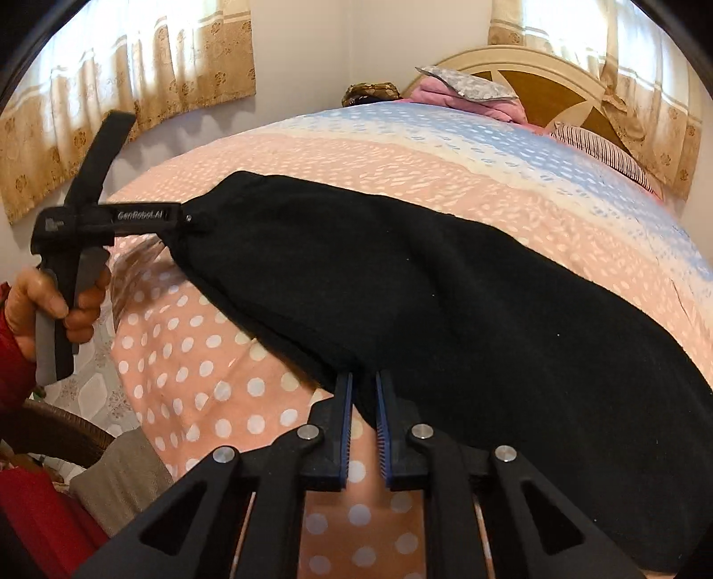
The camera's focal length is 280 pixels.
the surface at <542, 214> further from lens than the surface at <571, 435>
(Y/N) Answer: Y
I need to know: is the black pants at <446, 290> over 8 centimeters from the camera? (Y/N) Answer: Y
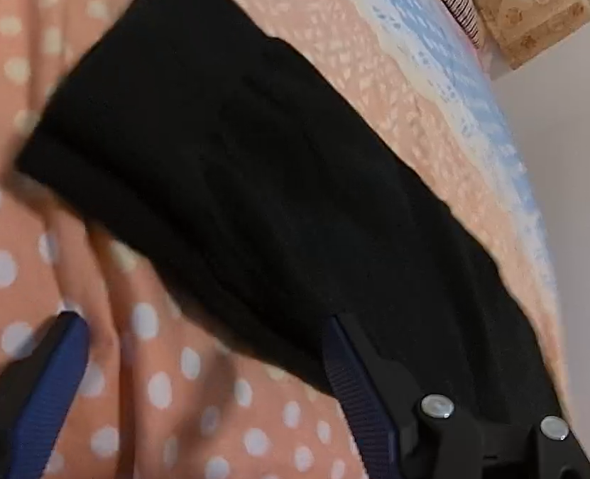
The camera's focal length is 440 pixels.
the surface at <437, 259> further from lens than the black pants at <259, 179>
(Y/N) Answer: Y
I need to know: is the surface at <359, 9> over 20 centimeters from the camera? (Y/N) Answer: Y
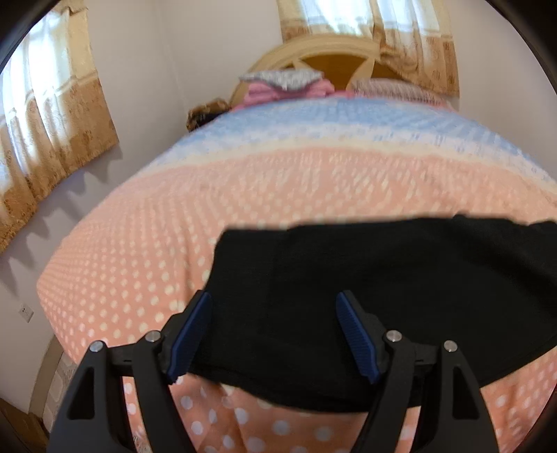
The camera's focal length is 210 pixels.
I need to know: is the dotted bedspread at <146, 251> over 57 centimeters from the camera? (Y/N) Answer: N
